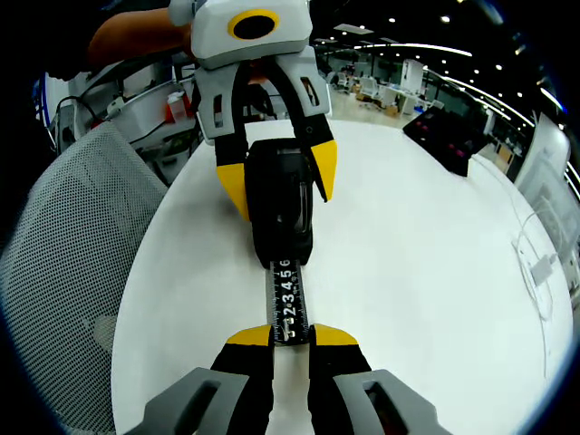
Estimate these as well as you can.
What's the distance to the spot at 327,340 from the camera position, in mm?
84 mm
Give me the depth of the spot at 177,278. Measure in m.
0.152 m
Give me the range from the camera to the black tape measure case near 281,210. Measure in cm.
12.8 cm
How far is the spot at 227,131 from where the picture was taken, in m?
0.121 m
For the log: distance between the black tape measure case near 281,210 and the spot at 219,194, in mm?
140 mm
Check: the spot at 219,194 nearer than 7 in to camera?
no
